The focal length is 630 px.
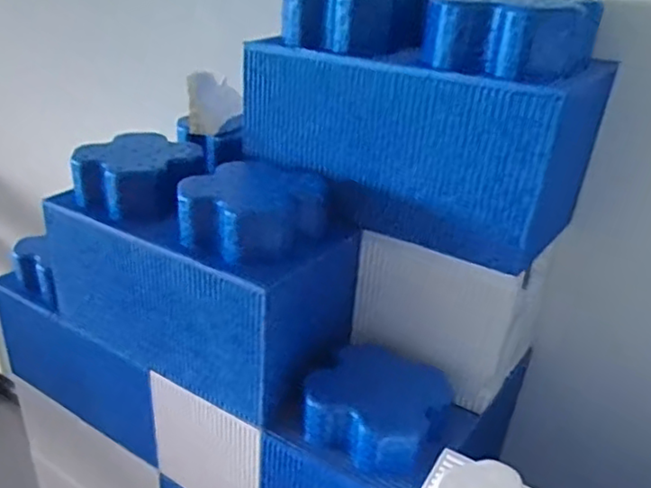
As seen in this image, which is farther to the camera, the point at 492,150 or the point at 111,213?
the point at 111,213

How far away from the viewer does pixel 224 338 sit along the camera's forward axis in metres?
0.563

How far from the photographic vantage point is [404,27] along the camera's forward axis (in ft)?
1.890

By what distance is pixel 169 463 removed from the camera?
68.0cm

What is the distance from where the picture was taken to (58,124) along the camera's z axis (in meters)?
1.582

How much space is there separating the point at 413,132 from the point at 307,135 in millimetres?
107

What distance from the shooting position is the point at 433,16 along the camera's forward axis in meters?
0.545

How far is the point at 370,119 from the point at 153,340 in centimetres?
30.2

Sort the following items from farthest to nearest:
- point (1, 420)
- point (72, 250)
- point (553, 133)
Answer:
point (1, 420) > point (72, 250) > point (553, 133)

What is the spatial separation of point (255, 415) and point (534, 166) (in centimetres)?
31.6

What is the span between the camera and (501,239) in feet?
1.806

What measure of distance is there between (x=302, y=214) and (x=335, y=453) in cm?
21.1

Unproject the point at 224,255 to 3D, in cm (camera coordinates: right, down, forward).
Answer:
(-8.9, 1.1, 55.1)

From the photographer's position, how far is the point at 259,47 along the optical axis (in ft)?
2.021

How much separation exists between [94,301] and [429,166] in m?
0.372

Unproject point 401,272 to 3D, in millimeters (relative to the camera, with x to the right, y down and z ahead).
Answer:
(72, 29, 628)

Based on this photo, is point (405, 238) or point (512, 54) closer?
point (512, 54)

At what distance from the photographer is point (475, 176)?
550 millimetres

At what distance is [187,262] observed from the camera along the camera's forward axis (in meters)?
0.556

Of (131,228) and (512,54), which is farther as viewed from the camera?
(131,228)

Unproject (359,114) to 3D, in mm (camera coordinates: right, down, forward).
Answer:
(28, -112, 585)

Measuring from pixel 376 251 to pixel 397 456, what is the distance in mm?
201

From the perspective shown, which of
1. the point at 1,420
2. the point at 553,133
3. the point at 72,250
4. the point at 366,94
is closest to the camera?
the point at 553,133
